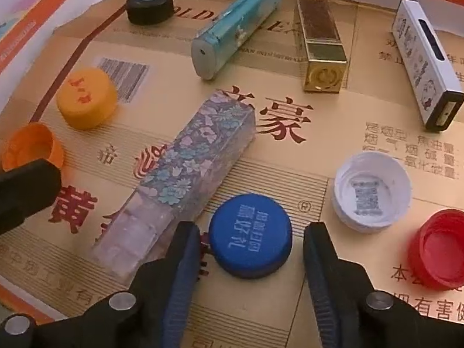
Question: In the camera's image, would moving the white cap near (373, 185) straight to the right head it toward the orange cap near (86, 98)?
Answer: no

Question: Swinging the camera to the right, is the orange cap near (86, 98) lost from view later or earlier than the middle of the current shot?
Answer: earlier

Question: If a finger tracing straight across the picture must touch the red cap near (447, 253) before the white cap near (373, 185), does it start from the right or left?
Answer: right

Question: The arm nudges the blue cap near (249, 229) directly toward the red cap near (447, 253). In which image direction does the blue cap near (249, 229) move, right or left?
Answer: right

